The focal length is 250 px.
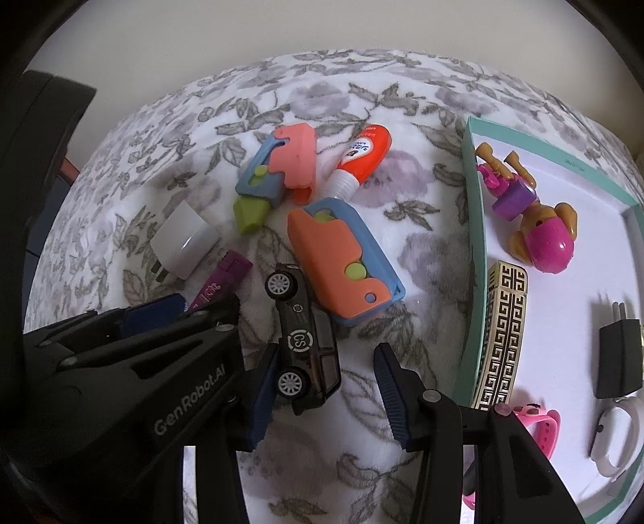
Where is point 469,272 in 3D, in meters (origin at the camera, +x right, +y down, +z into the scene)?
(0.082, -0.007, 0.125)

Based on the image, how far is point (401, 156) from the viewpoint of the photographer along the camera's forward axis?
0.16m

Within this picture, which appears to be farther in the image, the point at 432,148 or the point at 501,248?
the point at 432,148

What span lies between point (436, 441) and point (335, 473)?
8.5 centimetres

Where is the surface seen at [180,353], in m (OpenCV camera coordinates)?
(-0.042, 0.020, 0.060)

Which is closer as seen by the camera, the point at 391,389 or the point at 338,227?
the point at 391,389

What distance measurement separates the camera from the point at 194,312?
100mm

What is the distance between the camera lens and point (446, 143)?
0.16 meters

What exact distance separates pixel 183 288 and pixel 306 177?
0.12 m

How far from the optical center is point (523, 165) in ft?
0.45

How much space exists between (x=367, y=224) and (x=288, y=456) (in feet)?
0.47

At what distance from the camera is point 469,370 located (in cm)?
9.4

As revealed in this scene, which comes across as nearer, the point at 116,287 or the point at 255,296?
the point at 255,296

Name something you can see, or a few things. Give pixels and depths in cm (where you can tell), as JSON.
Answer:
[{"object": "pink doll", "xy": [539, 238]}, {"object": "black toy car", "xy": [305, 338], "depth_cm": 10.4}, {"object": "teal-rimmed tray", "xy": [475, 225], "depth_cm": 11.7}, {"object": "black plug", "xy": [618, 358]}, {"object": "pink watch", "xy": [539, 423]}, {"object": "black-and-cream patterned bar", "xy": [502, 334], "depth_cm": 9.7}]

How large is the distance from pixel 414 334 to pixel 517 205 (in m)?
0.10

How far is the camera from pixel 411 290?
13.1cm

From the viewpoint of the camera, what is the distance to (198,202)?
184 mm

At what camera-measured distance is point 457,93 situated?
17.7 centimetres
